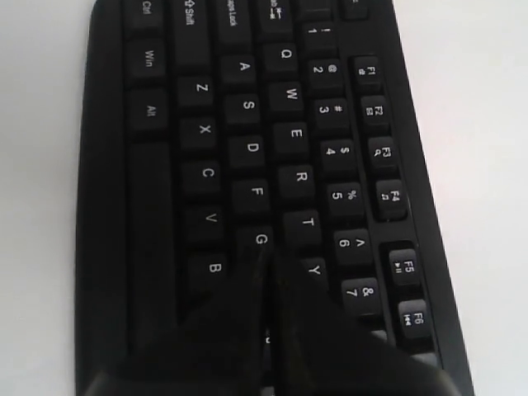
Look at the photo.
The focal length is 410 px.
how far is the hand from the space bar at the finger tips
No need to be exact.
2 in
How much distance separates the camera from the keyboard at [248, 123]? No need to be exact.
7 in
Gripper pointing at the keyboard with under 0.6 in of offset from its axis? Yes or no?
No
